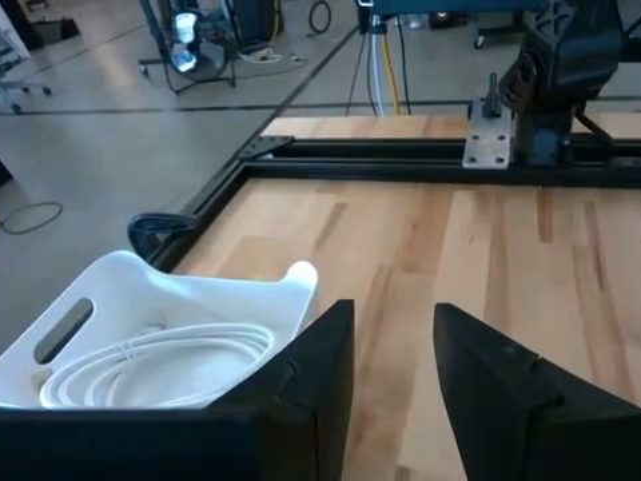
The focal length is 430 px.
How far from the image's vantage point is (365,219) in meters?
0.47

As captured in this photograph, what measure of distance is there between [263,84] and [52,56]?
313.4 cm

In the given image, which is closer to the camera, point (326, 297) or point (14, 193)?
point (326, 297)

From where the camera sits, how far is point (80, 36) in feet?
18.20

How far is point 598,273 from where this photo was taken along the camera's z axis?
34.6 centimetres

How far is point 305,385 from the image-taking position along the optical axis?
65mm

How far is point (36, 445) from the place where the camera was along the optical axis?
38mm

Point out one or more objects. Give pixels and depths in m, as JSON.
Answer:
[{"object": "white bin", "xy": [164, 321], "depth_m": 0.400}]

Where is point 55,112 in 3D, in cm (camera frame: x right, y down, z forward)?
(-229.3, -110.7, 392.5)

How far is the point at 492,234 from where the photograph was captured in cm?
40.9

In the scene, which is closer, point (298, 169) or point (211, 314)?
point (211, 314)

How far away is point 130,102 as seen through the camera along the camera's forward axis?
12.464 ft

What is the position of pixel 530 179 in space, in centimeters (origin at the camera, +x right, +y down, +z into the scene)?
(22.6, -6.5, 44.8)

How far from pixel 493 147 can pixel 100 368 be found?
438mm

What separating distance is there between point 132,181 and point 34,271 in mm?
765

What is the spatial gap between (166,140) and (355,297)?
2917 mm

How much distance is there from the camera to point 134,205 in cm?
241.2
